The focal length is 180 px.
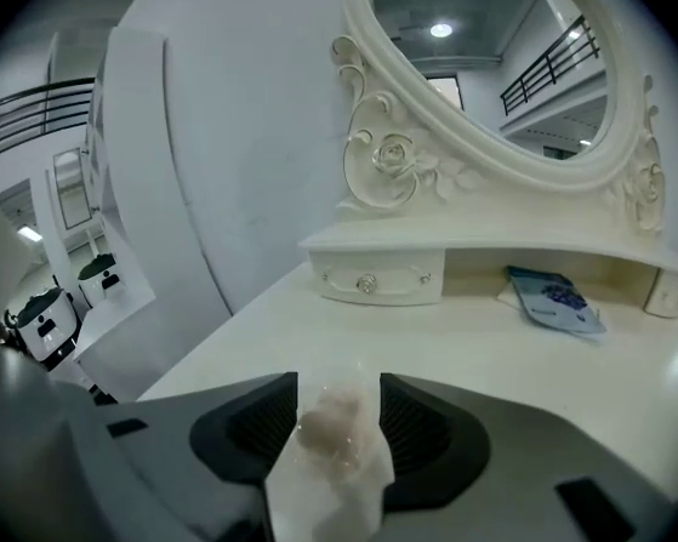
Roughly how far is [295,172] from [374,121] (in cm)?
19.8

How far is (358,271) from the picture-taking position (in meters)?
0.218

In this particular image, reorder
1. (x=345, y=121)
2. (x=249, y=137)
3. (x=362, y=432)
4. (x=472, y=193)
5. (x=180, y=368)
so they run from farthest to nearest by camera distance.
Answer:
(x=249, y=137)
(x=345, y=121)
(x=472, y=193)
(x=180, y=368)
(x=362, y=432)

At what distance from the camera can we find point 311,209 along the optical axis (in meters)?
0.395

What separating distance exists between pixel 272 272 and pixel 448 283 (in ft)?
1.510

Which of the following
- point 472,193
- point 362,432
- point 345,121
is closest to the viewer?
point 362,432

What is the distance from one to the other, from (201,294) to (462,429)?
856 millimetres

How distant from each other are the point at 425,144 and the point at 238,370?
382 mm

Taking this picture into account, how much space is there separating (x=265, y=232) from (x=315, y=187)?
0.201m

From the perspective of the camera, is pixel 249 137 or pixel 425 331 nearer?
pixel 425 331

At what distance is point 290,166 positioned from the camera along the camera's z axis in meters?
0.369

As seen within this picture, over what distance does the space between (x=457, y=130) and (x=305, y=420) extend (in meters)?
0.376

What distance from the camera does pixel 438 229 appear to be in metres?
0.207

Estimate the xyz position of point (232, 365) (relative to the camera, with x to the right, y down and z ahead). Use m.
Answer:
(-0.122, 0.107, 0.175)

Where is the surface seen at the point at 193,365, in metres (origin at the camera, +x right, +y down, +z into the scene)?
(-0.185, 0.118, 0.178)

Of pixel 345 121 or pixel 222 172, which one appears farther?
pixel 222 172

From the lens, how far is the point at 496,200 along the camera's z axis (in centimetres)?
22.2

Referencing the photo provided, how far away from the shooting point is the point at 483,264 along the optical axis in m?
0.259

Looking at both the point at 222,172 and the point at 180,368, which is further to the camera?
the point at 222,172

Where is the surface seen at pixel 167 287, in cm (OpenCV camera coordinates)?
(-62.3, 5.2, 51.8)

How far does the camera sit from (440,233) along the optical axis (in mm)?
193

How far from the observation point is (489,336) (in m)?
0.152

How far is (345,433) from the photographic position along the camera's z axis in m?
0.103
